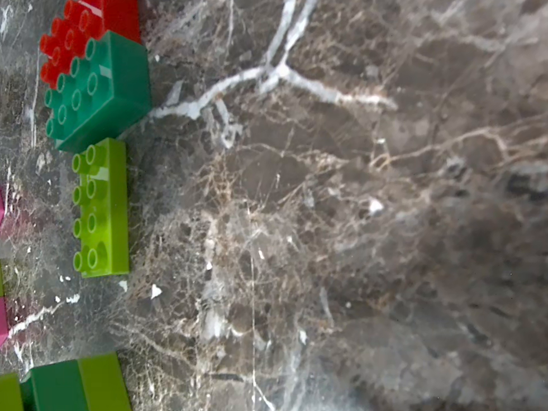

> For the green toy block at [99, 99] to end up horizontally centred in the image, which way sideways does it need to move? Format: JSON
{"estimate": "right"}
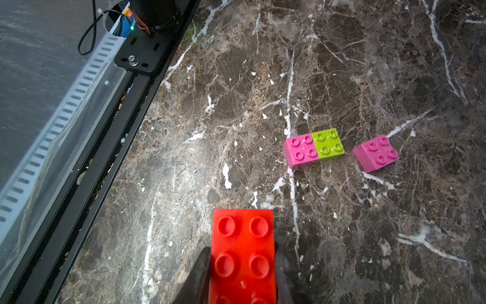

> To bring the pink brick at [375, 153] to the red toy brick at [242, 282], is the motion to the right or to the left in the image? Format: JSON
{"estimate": "left"}
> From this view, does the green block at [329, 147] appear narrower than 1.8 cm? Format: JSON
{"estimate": false}
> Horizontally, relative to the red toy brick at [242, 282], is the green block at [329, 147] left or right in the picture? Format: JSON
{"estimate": "right"}
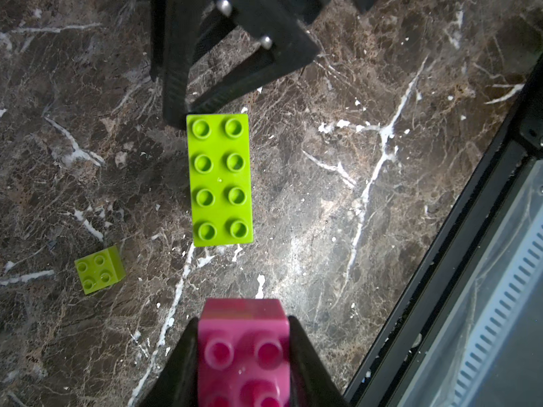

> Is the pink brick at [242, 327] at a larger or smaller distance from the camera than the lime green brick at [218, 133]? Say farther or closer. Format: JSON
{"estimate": "closer"}
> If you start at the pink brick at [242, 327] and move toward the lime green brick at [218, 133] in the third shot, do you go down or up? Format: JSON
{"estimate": "up"}
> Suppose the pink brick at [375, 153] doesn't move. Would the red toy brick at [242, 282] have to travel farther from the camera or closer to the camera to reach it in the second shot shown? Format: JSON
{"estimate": "farther"}
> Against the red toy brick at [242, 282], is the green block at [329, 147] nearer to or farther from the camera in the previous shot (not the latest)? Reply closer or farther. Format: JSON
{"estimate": "farther"}
